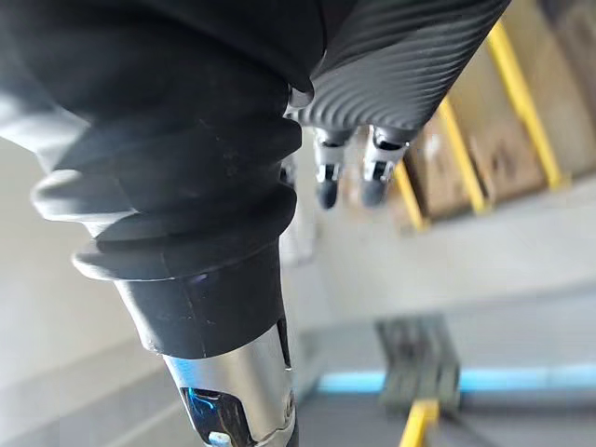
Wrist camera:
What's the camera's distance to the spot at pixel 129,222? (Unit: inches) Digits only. 2.6
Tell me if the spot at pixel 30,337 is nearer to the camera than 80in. yes
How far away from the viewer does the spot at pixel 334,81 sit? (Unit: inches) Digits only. 2.8
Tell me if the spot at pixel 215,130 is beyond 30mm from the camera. yes
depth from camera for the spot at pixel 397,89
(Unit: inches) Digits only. 3.0
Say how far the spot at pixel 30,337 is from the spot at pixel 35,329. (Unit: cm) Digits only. 3.2
